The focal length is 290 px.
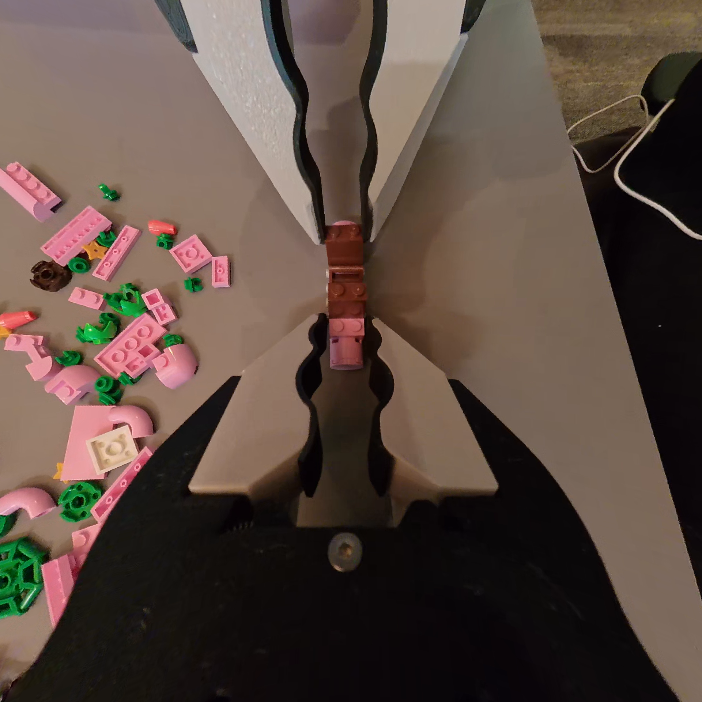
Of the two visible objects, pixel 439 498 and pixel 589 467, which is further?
pixel 589 467

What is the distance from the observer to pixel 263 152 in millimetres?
91

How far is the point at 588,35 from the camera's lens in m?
1.20

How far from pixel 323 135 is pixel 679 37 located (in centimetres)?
208.2

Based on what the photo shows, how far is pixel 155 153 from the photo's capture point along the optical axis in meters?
0.17

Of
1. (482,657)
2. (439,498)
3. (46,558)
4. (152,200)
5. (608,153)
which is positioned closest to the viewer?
(482,657)

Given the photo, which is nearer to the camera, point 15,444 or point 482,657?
point 482,657

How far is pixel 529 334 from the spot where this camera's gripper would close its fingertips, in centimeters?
9.6

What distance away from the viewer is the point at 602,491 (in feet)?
0.46

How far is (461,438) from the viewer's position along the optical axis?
0.248 feet

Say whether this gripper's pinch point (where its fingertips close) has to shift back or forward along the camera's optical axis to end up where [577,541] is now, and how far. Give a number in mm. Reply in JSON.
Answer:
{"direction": "back", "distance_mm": 97}

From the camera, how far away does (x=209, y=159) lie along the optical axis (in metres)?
0.17

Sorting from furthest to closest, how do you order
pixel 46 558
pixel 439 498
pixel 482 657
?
pixel 46 558 → pixel 439 498 → pixel 482 657

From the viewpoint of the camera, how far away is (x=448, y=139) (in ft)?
0.60

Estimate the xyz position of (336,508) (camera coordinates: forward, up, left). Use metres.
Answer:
(0.135, -0.072, 0.006)

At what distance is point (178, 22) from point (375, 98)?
0.158 feet

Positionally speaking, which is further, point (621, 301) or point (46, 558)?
point (621, 301)

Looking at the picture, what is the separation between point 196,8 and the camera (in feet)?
0.22

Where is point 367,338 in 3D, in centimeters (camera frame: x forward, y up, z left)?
(13.6, 0.6, -0.8)

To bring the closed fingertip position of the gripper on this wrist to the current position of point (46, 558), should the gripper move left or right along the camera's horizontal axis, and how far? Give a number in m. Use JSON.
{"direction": "left", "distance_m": 0.129}

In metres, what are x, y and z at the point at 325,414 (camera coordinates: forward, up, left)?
(0.144, -0.031, 0.013)

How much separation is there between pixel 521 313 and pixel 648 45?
1.96 metres

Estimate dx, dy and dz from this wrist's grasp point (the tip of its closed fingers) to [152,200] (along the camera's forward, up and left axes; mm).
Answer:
(12, 70, 111)

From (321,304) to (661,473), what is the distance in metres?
0.19

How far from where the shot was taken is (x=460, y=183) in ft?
0.58

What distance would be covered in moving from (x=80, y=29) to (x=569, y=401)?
36.8 centimetres

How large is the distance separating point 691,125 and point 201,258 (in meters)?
0.28
